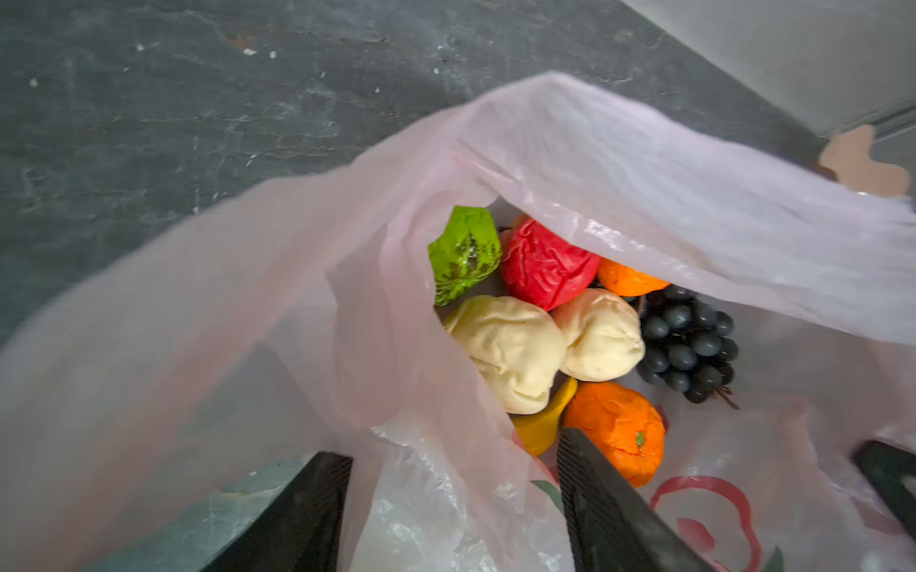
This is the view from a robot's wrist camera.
Operator: Viewed upside down, would the green ball look lower in the photo than the orange at x=615, y=415?
Robot: yes
Operator: Would the orange at x=615, y=415 be left of centre in a horizontally flipped copy of this image?
Robot: yes
Operator: If the orange at x=615, y=415 were nudged slightly to the right from the camera's view, would the orange at x=615, y=415 and the green ball end up further apart or closer together?
Robot: further apart
